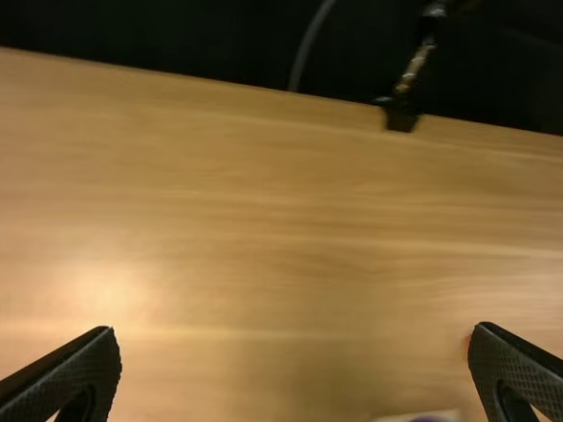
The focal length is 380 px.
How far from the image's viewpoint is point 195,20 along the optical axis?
553 mm

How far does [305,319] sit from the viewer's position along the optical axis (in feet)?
1.245

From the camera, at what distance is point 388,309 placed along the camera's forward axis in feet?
1.320

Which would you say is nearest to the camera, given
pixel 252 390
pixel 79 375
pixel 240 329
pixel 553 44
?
pixel 79 375

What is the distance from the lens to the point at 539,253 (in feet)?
1.597

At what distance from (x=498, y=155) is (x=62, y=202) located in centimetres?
60.0

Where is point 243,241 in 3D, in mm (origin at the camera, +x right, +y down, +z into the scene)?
(-42, 33, 411)

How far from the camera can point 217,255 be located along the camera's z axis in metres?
0.397

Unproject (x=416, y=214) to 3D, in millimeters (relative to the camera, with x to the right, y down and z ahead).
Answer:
(174, 4, 478)

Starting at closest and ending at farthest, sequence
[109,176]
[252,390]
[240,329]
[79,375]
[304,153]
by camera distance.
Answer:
[79,375]
[252,390]
[240,329]
[109,176]
[304,153]

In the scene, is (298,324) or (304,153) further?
(304,153)

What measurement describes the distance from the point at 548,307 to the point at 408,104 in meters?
0.321

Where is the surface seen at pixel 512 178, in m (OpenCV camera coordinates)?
(0.348, -0.050, 0.552)

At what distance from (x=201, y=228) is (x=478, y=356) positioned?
1.166ft

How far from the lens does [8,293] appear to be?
338 mm

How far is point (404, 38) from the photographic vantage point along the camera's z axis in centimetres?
57.0

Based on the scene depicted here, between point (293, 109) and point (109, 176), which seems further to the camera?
point (293, 109)

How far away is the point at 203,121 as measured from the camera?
0.487m

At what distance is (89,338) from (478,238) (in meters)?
0.500

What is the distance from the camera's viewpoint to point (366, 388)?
356mm

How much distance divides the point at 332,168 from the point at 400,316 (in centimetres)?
20.1

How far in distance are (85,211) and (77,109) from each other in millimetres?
148

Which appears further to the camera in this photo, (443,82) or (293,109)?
(443,82)
